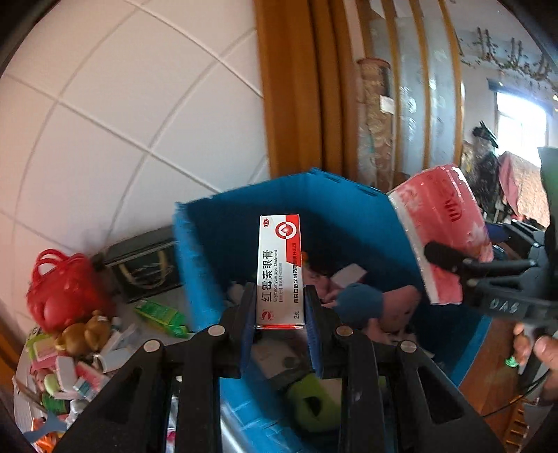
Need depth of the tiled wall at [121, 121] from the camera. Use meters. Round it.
0.46 metres
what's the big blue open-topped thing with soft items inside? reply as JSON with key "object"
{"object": "bin"}
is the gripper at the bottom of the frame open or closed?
It's closed on a flat rectangular item.
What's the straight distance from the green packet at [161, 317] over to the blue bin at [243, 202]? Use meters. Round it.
0.37 metres
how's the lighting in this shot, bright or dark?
bright, indoor
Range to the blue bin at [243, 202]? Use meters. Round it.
0.54 metres
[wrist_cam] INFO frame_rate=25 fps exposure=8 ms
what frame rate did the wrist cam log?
The wrist cam logged 25 fps.
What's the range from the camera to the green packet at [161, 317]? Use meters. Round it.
0.47 metres
